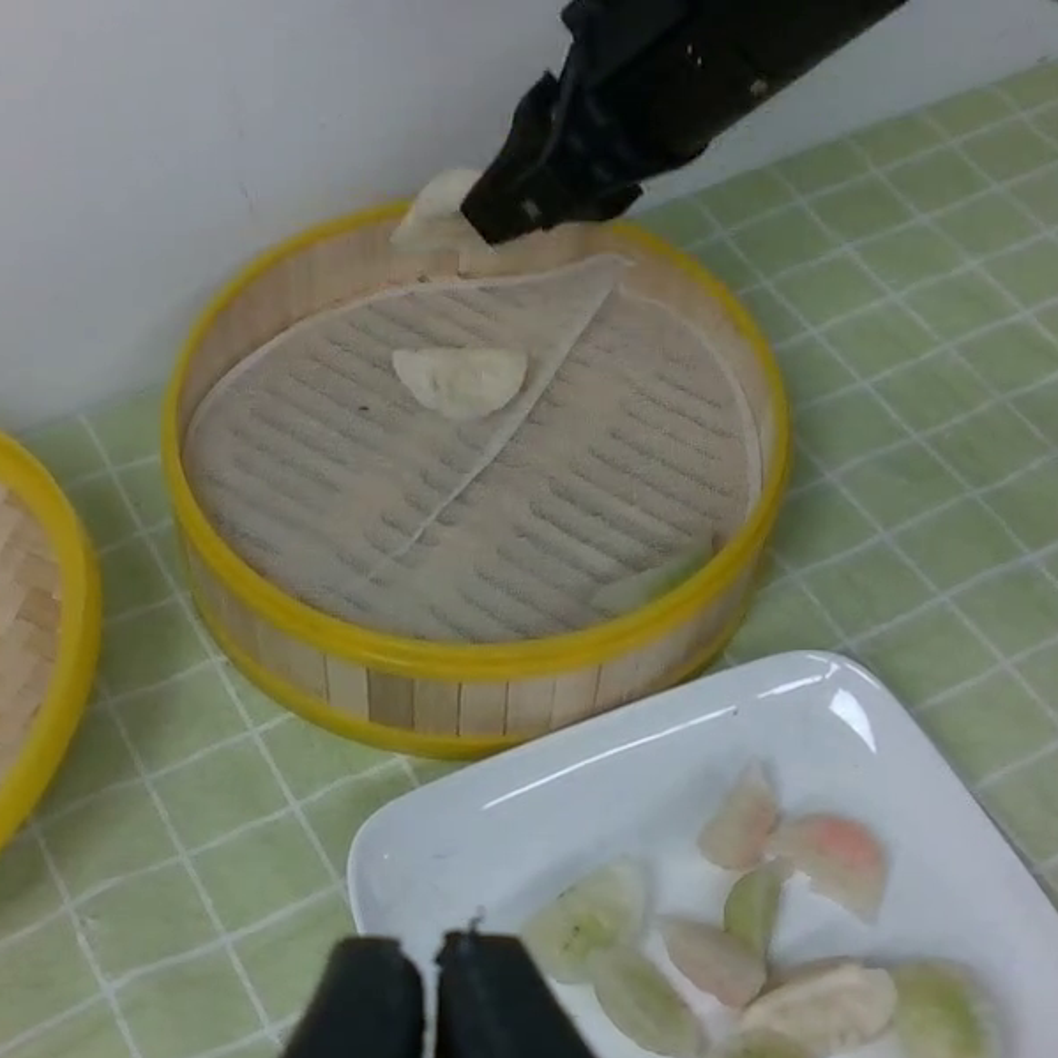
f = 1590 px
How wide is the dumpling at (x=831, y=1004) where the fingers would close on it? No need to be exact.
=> 4 centimetres
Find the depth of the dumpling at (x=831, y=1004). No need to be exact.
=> 55 centimetres
